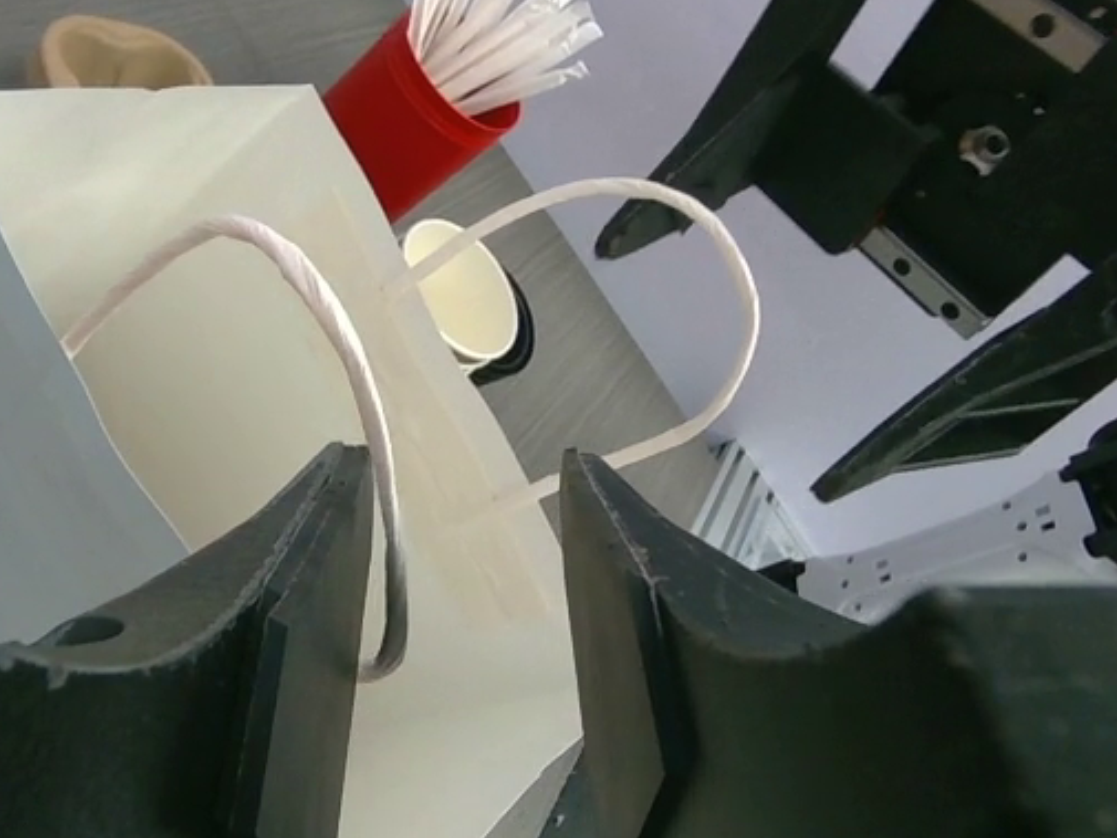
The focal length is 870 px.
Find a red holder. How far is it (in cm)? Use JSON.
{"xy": [403, 129], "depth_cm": 57.4}
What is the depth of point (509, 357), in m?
0.629
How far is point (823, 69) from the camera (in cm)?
26.0
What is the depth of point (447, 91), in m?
0.620
